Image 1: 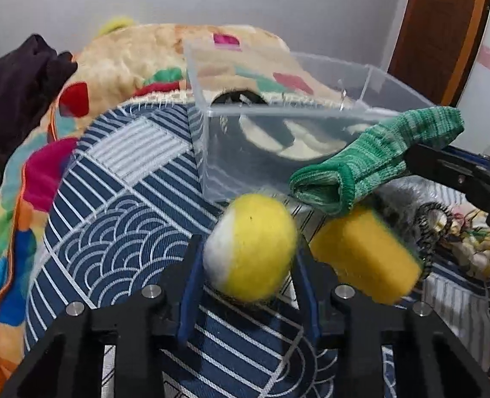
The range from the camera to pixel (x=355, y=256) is 5.2 inches.
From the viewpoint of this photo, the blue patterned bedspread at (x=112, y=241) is 5.7 inches away.
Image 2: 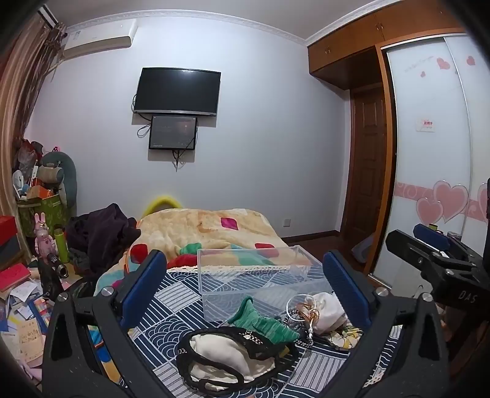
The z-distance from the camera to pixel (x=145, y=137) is 54.1 inches.
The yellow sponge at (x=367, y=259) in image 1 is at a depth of 5.0 inches.
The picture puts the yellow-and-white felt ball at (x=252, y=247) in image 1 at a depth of 3.9 inches.
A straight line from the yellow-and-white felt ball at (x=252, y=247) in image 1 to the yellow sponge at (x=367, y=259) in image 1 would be 2.8 inches long.
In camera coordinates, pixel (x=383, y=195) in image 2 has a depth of 43.8 inches.
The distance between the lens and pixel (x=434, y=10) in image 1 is 47.2 inches.
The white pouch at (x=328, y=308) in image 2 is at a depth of 9.2 inches.
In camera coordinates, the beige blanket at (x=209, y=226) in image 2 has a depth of 33.4 inches.
